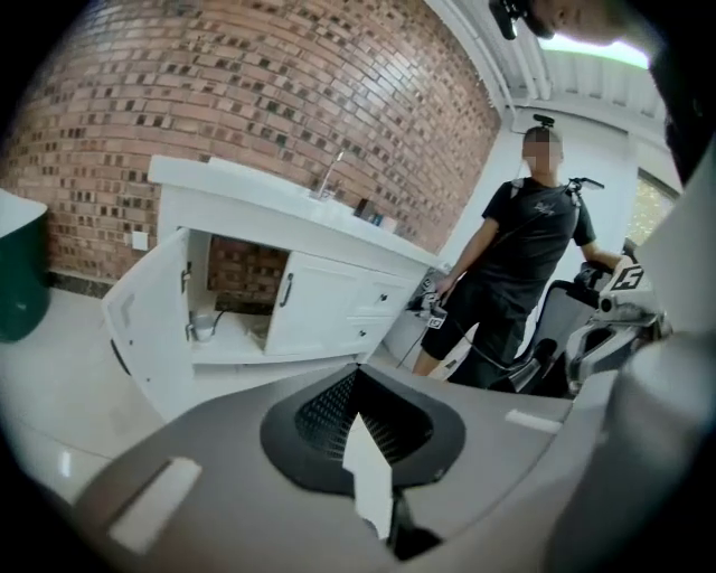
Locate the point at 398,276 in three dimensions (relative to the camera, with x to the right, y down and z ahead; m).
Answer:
(0.172, -0.034, 0.722)

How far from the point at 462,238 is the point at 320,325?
1544 mm

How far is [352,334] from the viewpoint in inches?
31.30

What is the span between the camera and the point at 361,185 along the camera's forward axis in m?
0.876

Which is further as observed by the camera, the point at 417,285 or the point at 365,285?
the point at 417,285

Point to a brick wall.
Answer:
[280,101]

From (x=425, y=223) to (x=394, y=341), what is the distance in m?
0.996

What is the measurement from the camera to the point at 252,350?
56.9cm

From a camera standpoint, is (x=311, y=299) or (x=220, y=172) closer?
(x=220, y=172)

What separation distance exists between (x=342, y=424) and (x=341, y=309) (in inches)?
22.92

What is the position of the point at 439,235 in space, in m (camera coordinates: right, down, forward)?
(0.750, -0.463, 1.472)

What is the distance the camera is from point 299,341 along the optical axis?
2.121ft

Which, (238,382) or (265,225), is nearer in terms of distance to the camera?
(265,225)

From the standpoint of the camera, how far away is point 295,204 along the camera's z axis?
13.43 inches

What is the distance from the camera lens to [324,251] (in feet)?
1.592

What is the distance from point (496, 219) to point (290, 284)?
0.888m

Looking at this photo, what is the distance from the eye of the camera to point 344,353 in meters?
0.859

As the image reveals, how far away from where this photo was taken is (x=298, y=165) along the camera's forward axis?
2.187ft
